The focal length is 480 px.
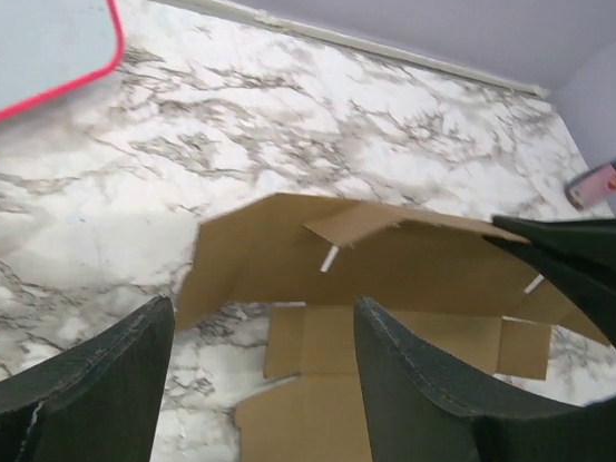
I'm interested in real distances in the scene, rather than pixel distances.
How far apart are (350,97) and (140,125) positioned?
0.245 metres

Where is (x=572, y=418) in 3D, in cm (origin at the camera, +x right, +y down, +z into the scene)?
(2.4, 1.7, 4.4)

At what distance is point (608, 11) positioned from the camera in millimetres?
695

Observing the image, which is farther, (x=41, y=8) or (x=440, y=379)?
(x=41, y=8)

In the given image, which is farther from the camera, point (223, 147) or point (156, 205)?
point (223, 147)

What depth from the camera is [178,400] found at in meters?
0.291

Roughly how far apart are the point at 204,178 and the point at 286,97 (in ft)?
0.476

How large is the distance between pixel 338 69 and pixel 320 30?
0.056 meters

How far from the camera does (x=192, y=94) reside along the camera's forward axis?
0.413 meters

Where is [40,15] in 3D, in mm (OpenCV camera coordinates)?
(-165, -133, 291)

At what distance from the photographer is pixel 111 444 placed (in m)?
0.092

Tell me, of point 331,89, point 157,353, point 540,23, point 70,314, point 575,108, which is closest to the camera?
point 157,353

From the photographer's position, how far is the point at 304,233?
27.0 cm

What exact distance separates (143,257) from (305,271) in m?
0.113

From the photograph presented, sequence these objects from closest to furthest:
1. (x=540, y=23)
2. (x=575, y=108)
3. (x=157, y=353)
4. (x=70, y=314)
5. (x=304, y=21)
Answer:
(x=157, y=353) → (x=70, y=314) → (x=304, y=21) → (x=540, y=23) → (x=575, y=108)

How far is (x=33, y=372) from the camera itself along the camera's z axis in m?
0.087

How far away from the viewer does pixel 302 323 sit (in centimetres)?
32.6

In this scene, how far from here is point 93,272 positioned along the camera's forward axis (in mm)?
300

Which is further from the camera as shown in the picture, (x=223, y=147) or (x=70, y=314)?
(x=223, y=147)

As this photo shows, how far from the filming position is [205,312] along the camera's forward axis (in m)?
0.281

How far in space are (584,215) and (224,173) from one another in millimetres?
540

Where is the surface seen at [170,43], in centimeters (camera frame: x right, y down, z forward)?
(-12.2, -16.6, 42.8)

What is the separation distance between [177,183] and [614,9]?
2.219ft
